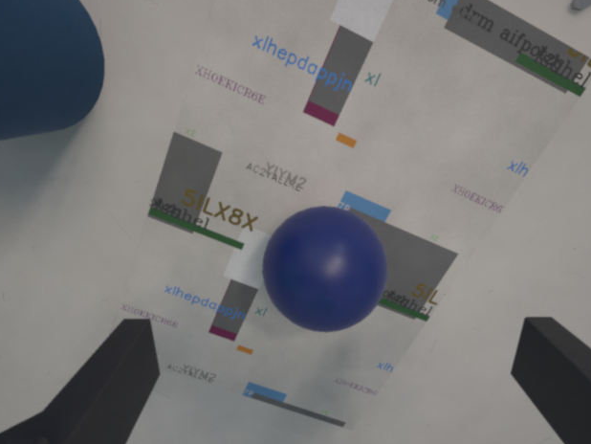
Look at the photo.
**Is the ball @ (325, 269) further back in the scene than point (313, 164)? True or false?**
false

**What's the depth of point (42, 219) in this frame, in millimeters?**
It's about 199 millimeters away.

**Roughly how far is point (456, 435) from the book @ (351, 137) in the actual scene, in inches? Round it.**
Roughly 9 inches.

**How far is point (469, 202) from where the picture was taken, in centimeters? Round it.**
Point (469, 202) sits about 18 centimeters away.

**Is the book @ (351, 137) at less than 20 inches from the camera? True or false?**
true

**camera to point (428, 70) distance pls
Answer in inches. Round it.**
Point (428, 70) sits about 6 inches away.

